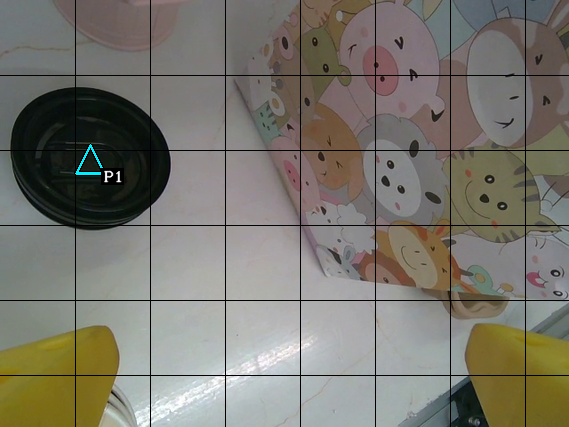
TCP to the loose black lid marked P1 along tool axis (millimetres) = 152
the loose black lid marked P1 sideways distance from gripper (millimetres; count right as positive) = -132
